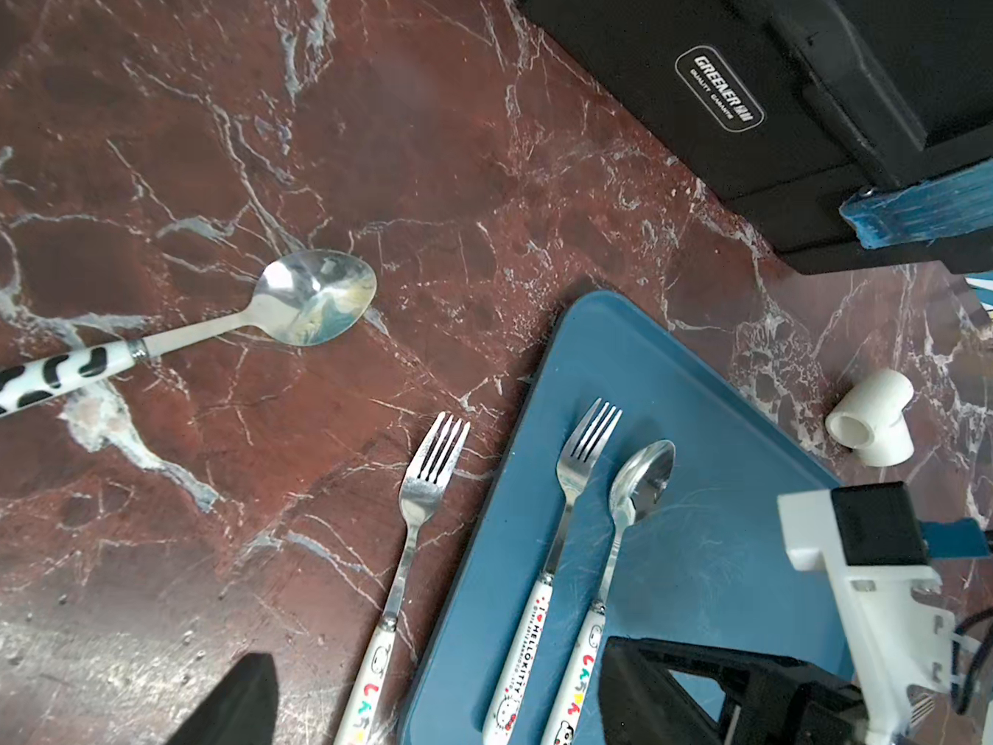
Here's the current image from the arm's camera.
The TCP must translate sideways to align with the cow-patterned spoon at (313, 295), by 49 millimetres left.
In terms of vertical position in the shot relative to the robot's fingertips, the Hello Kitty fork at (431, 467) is further up.
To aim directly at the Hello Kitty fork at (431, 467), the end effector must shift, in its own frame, down.
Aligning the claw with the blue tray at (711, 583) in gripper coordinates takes 184 millimetres right and 170 millimetres down.
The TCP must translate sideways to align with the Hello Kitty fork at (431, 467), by 3 millimetres left.
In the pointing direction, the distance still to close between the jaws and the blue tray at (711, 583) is 180 millimetres.
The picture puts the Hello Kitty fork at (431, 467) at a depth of 248 millimetres.
